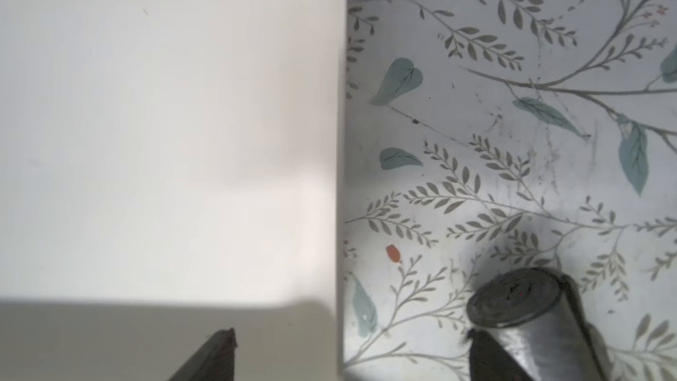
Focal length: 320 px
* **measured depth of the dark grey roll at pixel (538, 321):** 13.0 centimetres.
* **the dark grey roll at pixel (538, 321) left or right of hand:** Right.
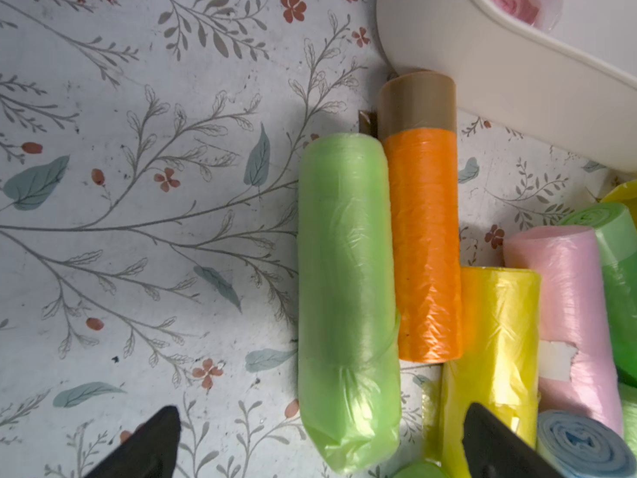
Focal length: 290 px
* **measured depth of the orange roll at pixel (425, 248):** 15.4 centimetres.
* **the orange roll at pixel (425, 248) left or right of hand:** Right.
